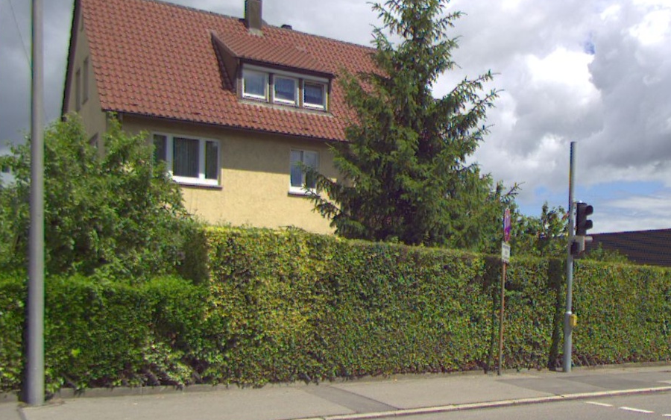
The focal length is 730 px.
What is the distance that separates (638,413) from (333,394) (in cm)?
406

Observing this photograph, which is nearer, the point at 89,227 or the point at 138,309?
the point at 138,309

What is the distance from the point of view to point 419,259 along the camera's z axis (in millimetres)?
12238

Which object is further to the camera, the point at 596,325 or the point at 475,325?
the point at 596,325

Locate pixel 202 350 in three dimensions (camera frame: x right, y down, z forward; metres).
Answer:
(-1.85, 1.90, 10.40)

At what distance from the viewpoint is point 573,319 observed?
14.0 meters

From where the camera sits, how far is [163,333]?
10.2 metres

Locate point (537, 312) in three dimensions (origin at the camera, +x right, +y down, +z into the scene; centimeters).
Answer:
(380, 184, 1343)

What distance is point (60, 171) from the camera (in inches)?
387

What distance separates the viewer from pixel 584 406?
9.31m

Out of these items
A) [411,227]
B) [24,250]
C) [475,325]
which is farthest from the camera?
[411,227]

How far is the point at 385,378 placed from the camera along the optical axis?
11.3 meters

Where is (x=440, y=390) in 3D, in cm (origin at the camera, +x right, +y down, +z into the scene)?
(153, 251, 1038)

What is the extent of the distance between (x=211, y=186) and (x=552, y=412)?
16849mm

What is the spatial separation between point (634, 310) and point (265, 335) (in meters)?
8.35

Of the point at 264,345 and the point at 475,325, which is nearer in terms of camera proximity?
the point at 264,345

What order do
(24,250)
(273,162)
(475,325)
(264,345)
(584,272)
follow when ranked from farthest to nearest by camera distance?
(273,162), (584,272), (475,325), (264,345), (24,250)

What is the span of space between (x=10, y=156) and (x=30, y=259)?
2403 millimetres

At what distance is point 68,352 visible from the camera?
31.3ft

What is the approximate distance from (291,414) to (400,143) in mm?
7801

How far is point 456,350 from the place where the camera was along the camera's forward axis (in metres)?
12.5

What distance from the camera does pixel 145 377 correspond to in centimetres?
1012

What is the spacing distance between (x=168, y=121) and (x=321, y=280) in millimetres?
13834
